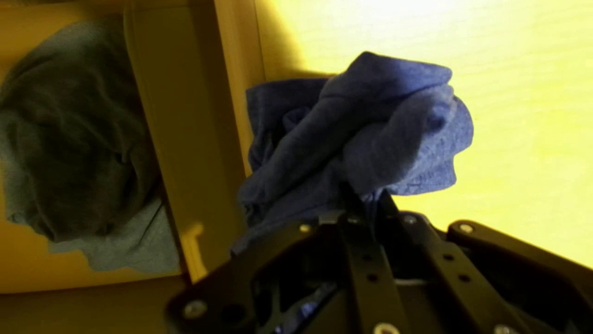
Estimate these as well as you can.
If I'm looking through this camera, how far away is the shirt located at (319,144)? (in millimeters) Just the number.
160
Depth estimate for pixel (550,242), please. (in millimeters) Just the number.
295
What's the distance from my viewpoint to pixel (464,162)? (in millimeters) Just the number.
255
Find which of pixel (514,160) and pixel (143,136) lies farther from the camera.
pixel (143,136)
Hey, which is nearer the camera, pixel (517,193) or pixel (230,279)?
pixel (230,279)
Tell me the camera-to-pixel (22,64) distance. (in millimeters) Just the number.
442
